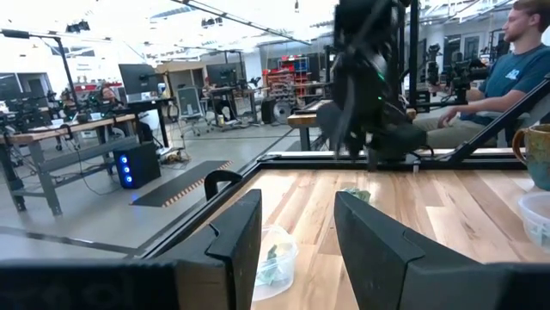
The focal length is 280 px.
In this picture, how far from the camera is point (56, 238)? Reply in plain English.
I'd estimate 232 centimeters.
Point (100, 27) vs point (92, 162): is the first one nearer the camera? (yes/no)
no
Which is further off, point (264, 19) or point (40, 176)? Reply in plain English.
Point (264, 19), I'd say.
Which of these two is further from the camera: point (445, 15), point (268, 172)? Reply in plain English.
Point (445, 15) is further.
Give the 3D distance separating point (264, 19) and point (56, 238). Reply in plain English.
Around 480 centimeters, point to point.
